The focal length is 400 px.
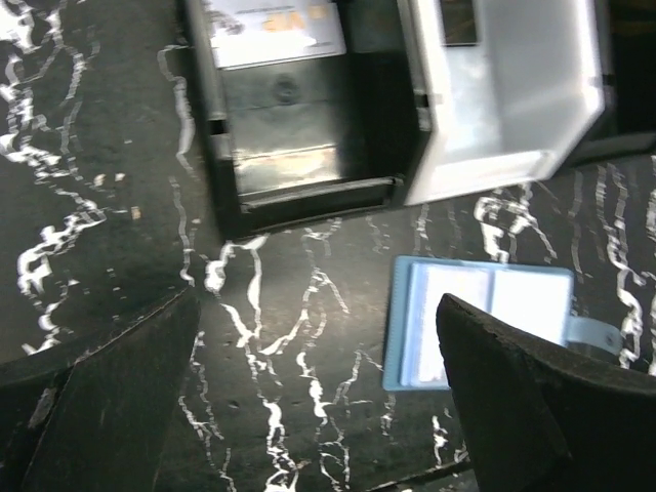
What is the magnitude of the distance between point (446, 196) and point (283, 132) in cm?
12.0

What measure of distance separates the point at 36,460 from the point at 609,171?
43.7 cm

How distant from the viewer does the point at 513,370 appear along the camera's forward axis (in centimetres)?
8.9

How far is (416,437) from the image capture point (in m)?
0.32

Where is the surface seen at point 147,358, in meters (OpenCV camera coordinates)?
(-0.046, 0.029, 0.106)

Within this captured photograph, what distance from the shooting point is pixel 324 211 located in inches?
9.96

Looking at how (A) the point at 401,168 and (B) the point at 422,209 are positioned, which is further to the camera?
(B) the point at 422,209

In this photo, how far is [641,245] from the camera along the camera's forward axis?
0.37 metres

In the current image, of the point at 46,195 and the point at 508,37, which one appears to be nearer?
the point at 46,195

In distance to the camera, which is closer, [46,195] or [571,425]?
[571,425]

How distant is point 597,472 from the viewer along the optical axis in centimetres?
6.5

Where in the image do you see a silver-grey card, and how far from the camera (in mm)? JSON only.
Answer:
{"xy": [271, 26], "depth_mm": 264}

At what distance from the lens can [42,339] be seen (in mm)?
242

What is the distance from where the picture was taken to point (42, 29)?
23.3 cm

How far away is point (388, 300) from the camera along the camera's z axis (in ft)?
1.00

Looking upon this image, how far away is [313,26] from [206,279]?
0.19 m

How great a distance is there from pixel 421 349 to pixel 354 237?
99 millimetres

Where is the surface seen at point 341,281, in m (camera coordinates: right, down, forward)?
(0.015, 0.024, 0.293)
